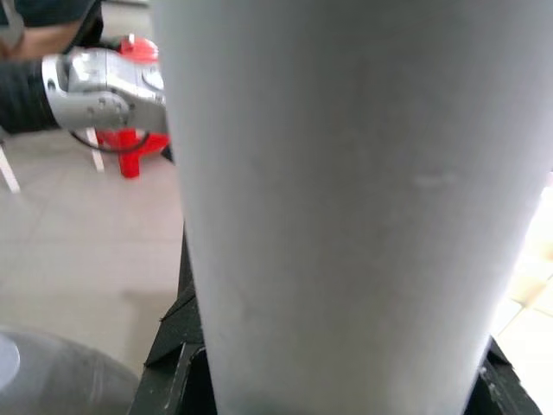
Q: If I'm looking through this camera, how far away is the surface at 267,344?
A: Roughly 56mm.
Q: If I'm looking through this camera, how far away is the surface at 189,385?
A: Roughly 61mm.
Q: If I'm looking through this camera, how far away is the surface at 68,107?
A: Roughly 279mm.
